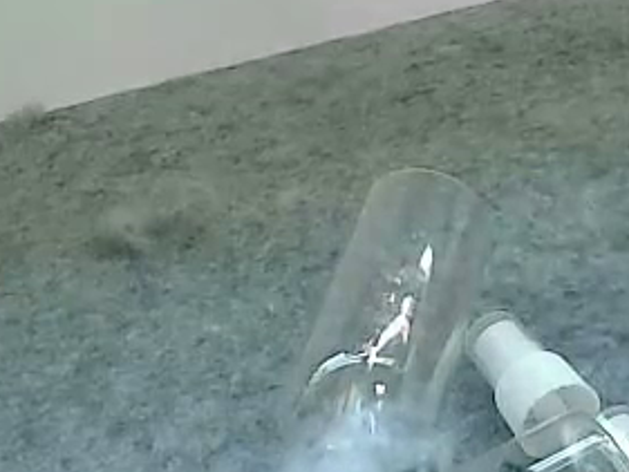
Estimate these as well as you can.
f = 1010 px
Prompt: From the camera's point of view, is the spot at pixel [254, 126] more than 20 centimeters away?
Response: yes

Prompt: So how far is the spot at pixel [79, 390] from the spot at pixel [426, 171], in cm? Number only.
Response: 14.2

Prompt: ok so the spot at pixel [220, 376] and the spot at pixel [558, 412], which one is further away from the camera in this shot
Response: spot at pixel [220, 376]

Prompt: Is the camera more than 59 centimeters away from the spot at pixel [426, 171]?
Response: no

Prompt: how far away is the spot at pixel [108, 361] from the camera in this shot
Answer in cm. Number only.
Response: 32.7

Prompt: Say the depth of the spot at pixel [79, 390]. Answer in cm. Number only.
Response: 31.9

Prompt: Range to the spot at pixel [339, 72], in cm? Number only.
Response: 44.9

